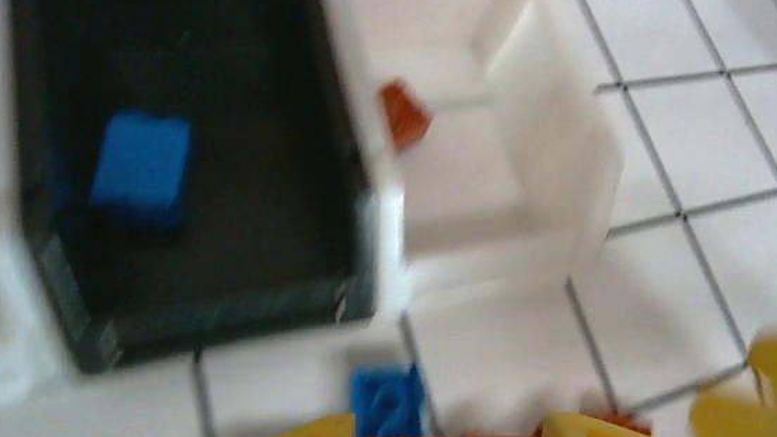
If a pan meant to centre the black tray located at x=196, y=25 went the right way but far too far, which edge of the view would the black tray located at x=196, y=25 drift toward, left or right?
1) left
2) right
2
If a lid made to fit the lego located at x=144, y=154 were put over the black tray located at x=196, y=25, would it be too small?
1) no
2) yes
2
To get the black tray located at x=196, y=25 centred in the shot as soon as possible, should the camera turn left or right?
1) left
2) right
1
If you guide a person facing the camera toward the lego located at x=144, y=154 by clock directions, with 12 straight ahead, is it closer to 9 o'clock or 3 o'clock?
1) 9 o'clock
2) 3 o'clock
2
If a gripper carried one of them right in front of its camera, which would leave more of the scene visible, the black tray located at x=196, y=25 or the lego located at x=144, y=154?
1) the lego
2) the black tray
1
